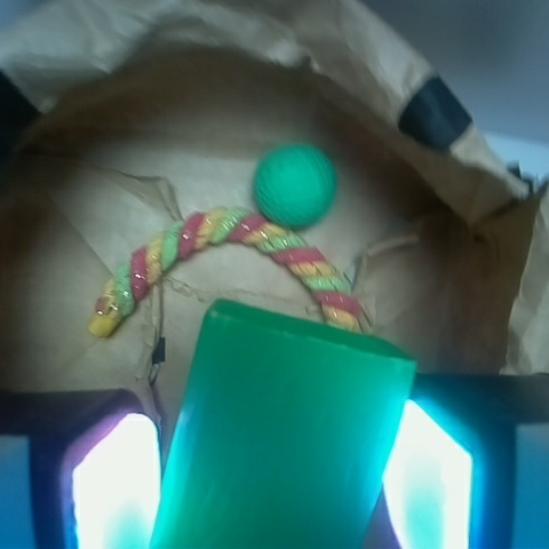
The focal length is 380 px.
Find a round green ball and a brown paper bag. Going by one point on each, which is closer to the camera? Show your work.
Round green ball: pixel (295, 184), depth ≈ 17.6 cm
Brown paper bag: pixel (251, 46), depth ≈ 12.3 cm
Compare the depths: 12.3 < 17.6
Closer: brown paper bag
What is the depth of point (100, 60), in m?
0.11
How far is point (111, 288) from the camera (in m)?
0.18
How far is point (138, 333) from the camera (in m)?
0.20
